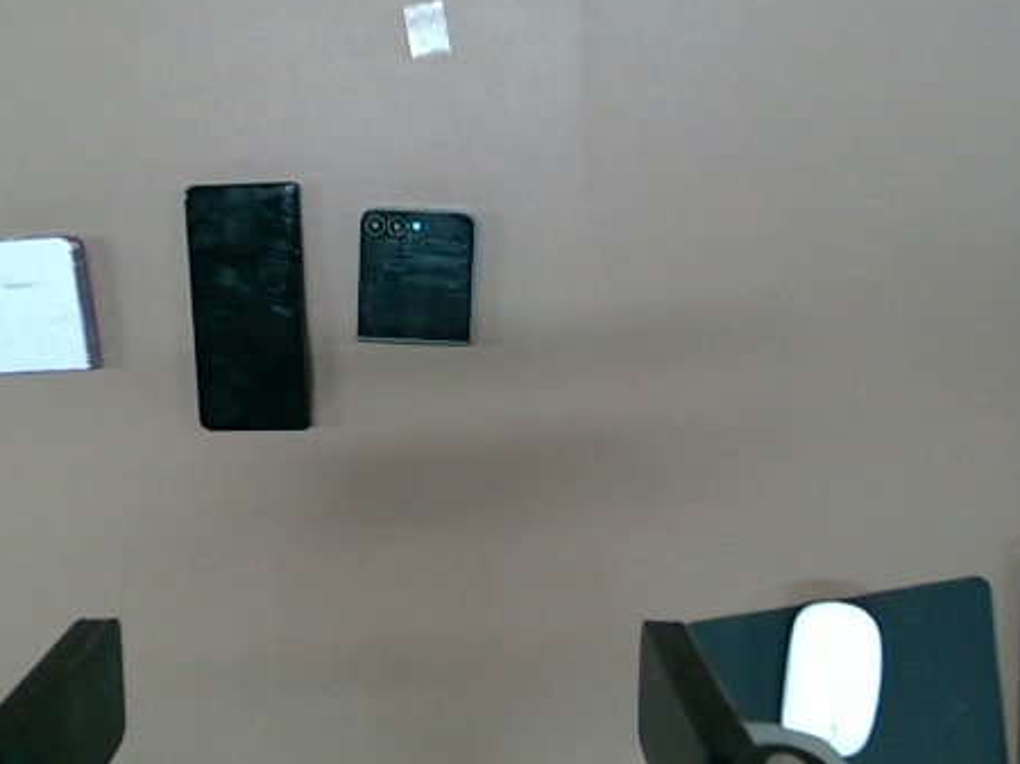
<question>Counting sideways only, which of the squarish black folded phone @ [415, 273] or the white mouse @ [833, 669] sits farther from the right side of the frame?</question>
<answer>The squarish black folded phone</answer>
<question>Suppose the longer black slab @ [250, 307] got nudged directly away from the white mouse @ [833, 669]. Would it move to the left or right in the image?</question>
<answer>Left</answer>
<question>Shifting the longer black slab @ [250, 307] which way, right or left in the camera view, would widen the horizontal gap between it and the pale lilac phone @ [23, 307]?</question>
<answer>Right</answer>
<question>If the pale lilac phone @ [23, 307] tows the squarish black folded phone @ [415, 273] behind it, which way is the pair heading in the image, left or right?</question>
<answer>Left</answer>
